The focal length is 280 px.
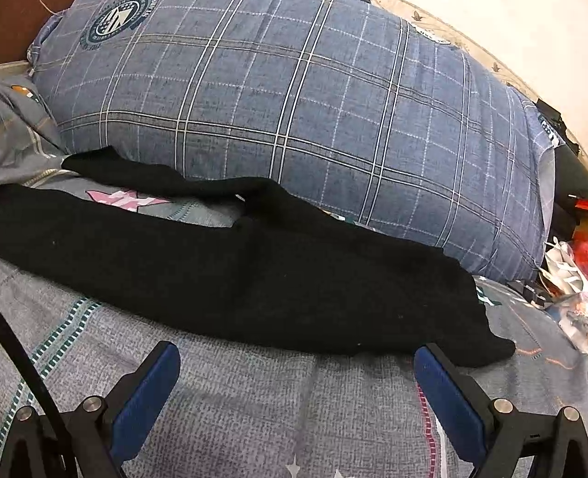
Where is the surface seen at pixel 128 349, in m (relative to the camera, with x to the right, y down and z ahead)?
(-0.090, 0.057, 0.125)

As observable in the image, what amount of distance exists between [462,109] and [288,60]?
1.083 feet

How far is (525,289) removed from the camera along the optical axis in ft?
1.44

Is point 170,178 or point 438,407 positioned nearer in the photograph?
point 438,407

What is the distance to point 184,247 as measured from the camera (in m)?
0.20

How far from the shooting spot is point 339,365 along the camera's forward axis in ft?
0.53

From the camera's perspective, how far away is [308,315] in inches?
6.90

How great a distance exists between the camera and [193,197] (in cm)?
30.7

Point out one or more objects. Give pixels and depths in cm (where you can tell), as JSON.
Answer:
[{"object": "black cable", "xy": [1, 322]}, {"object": "large blue plaid pillow", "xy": [301, 96], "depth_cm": 40.3}]

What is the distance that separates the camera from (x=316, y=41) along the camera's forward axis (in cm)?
39.2

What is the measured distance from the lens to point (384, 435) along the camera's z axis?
12.5cm

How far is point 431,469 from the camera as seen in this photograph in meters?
0.11

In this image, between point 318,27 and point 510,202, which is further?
point 510,202

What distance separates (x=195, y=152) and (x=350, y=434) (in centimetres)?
41.4

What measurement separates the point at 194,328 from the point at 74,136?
479 mm

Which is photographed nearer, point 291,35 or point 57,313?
point 57,313

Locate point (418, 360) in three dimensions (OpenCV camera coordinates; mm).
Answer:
(52, 49, 101)

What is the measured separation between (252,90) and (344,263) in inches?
12.47
